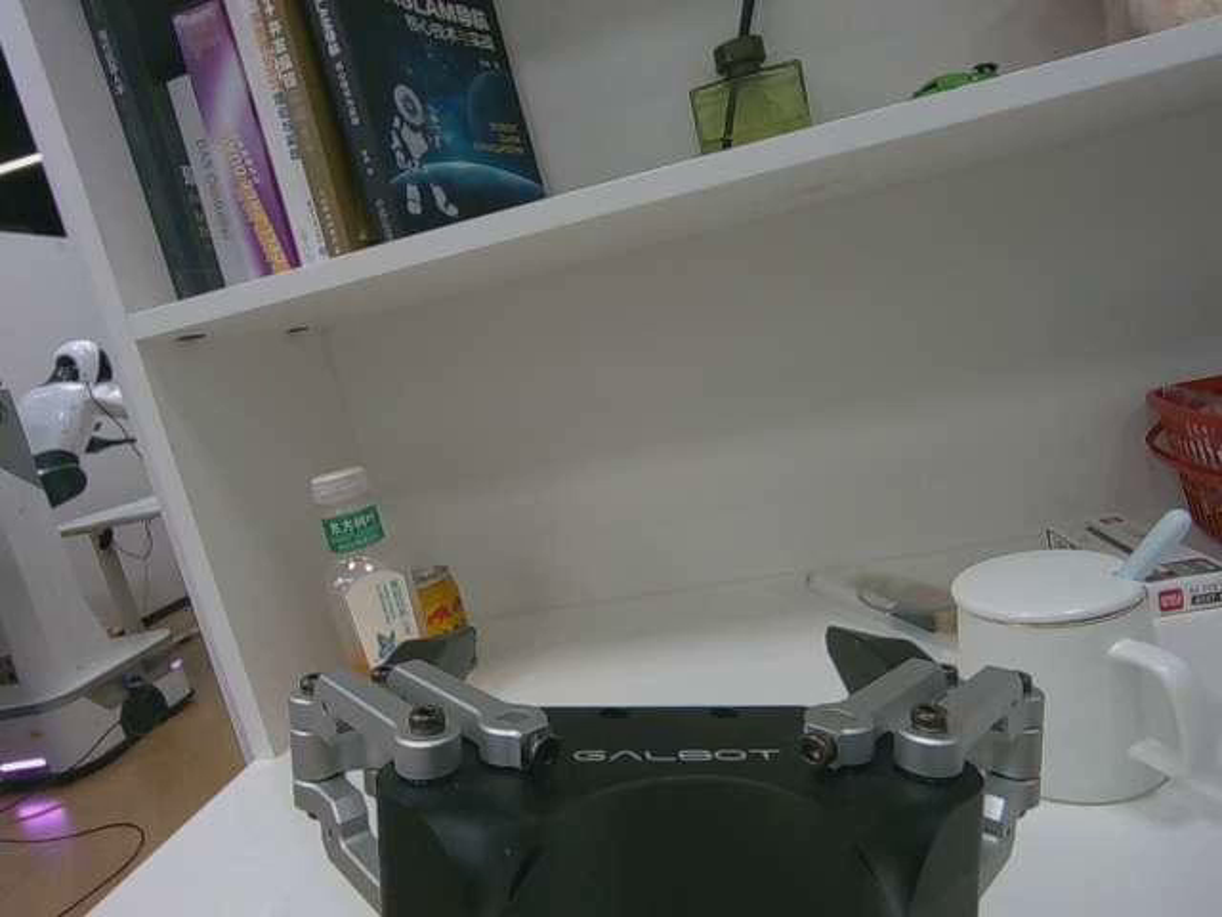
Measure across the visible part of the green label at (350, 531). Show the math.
True span ≈ 3.8 cm
Edges: (328, 539), (380, 522)
Apparent span = √((380 − 328)² + (539 − 522)²) = 55 px
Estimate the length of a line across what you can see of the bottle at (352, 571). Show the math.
True span ≈ 4.9 cm
Edges: (326, 578), (395, 560)
Apparent span = √((395 − 326)² + (578 − 560)²) = 71 px
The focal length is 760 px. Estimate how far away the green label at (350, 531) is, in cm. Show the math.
Distance = focal length × true span ÷ apparent span = 760 × 3.8 ÷ 55 = 52.5 cm
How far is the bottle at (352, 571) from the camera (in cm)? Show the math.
Distance = focal length × true span ÷ apparent span = 760 × 4.9 ÷ 71 = 52.5 cm
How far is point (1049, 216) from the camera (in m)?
0.60
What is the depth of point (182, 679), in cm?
269.4
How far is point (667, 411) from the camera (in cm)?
68.7
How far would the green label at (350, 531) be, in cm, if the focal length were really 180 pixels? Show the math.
Distance = focal length × true span ÷ apparent span = 180 × 3.8 ÷ 55 = 12.4 cm
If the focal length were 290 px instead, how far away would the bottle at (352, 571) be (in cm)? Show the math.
Distance = focal length × true span ÷ apparent span = 290 × 4.9 ÷ 71 = 20.0 cm
